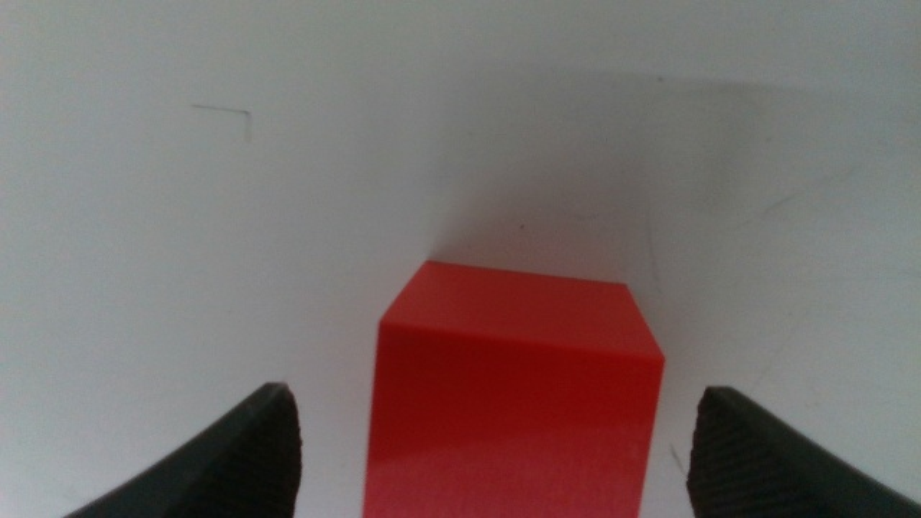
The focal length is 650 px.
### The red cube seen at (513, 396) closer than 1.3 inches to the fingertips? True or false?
True.

